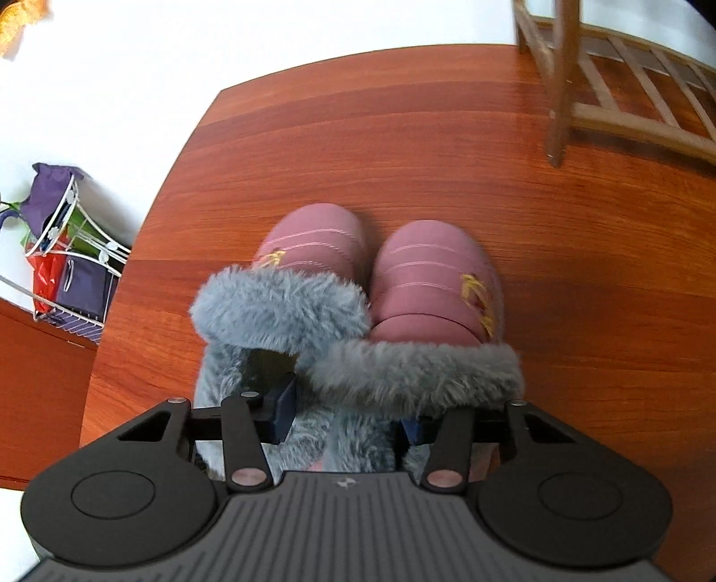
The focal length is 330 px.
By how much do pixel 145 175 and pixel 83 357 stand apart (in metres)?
1.120

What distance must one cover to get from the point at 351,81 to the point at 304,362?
14.87 inches

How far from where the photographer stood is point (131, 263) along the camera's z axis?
36.4 centimetres

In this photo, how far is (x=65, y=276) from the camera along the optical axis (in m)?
0.896

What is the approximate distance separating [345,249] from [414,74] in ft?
0.925

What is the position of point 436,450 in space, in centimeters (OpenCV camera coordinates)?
(1.9, 3.3, 6.5)

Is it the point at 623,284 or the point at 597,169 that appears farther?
the point at 597,169

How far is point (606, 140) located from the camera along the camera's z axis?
21.8 centimetres

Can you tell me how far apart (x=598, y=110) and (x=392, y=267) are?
0.220 metres

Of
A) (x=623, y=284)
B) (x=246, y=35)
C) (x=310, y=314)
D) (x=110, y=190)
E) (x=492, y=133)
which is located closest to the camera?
(x=310, y=314)

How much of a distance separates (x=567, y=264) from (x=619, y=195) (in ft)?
0.306

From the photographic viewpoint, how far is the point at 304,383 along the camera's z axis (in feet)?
0.388

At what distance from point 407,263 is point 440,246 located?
2.6 centimetres

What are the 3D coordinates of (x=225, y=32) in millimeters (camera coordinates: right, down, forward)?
(-197, -420, 367)

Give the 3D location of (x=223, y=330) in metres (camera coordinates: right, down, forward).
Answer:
(-0.048, 0.011, 0.117)

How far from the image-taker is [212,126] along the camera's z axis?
421 mm

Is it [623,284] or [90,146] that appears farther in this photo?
[90,146]

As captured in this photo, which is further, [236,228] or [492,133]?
[236,228]

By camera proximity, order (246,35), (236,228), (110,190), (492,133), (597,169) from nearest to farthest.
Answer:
1. (597,169)
2. (492,133)
3. (236,228)
4. (246,35)
5. (110,190)

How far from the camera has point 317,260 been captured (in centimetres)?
18.0

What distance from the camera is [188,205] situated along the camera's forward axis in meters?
0.360

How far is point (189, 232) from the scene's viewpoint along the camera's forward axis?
33.9 centimetres

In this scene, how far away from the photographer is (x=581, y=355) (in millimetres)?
177
